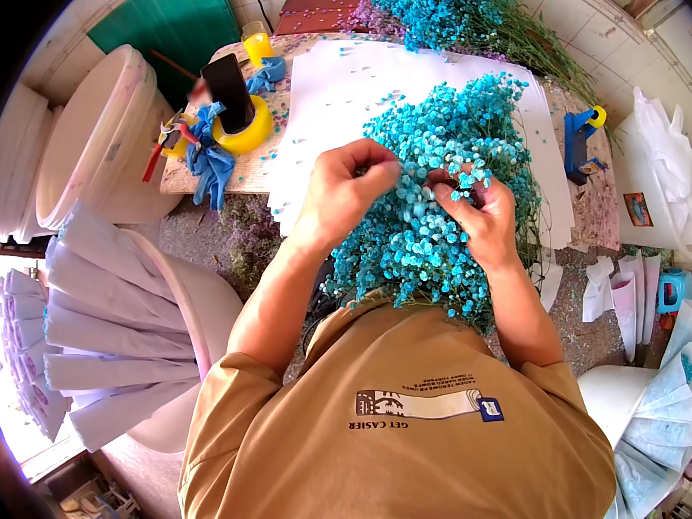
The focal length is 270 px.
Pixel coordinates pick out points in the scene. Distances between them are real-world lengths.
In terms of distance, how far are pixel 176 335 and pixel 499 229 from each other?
996mm

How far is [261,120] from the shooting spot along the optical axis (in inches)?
18.25

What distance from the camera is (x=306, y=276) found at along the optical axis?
272mm

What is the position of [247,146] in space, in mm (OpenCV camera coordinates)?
(-210, -234, 497)

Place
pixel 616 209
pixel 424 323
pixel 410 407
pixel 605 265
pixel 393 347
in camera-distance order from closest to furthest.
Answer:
pixel 410 407, pixel 393 347, pixel 424 323, pixel 616 209, pixel 605 265

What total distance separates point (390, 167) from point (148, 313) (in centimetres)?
82.8

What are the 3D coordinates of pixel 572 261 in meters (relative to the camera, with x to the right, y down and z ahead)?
(1.229, -0.002, 1.070)

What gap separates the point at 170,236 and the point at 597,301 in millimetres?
2397

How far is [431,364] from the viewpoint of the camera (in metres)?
0.267

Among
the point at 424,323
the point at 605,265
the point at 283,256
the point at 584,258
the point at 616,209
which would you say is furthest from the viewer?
the point at 584,258

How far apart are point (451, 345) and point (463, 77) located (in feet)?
1.836

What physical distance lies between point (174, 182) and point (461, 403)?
2.247 ft

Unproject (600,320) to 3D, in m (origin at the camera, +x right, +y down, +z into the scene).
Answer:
(1.590, 0.375, 1.069)

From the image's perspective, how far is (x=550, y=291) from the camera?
1.026 metres

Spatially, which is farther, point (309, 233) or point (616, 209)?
point (616, 209)

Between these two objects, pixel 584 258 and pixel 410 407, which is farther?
pixel 584 258

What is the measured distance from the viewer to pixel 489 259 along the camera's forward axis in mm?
246

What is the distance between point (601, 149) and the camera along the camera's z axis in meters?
0.482

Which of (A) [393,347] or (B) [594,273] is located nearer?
(A) [393,347]

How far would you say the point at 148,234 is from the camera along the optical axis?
124.0 cm

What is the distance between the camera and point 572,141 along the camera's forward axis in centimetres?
44.0

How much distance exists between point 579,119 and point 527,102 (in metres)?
0.160

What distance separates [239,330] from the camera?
1.009 ft
